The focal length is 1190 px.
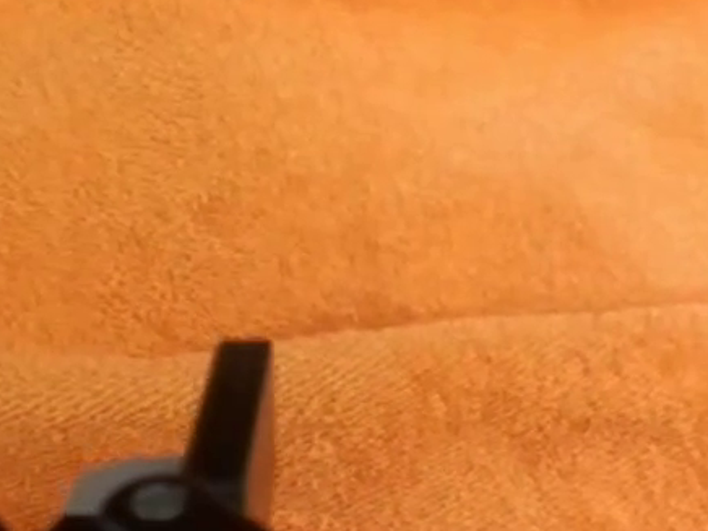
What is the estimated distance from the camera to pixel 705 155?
0.340 m

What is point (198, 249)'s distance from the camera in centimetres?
28.9

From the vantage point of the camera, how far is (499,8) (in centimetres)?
34.7

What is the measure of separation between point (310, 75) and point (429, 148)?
0.037m

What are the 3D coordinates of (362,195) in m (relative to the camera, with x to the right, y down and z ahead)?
(0.002, -0.018, 0.301)

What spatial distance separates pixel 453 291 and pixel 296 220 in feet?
0.141

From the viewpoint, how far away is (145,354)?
11.04 inches

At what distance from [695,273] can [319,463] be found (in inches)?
4.49

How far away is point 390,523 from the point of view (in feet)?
0.910

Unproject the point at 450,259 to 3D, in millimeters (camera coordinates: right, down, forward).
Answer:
(24, -2, 300)

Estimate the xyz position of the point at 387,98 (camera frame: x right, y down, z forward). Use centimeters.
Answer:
(0.9, -4.5, 31.8)

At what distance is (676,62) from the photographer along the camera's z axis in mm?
355

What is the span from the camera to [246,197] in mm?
294

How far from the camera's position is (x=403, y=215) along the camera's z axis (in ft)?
0.989

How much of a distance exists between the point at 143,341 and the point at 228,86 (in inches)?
2.70

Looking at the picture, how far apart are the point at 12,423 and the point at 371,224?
0.322 ft

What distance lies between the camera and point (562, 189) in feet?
1.042

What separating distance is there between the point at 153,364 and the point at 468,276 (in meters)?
0.085

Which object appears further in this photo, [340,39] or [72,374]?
[340,39]
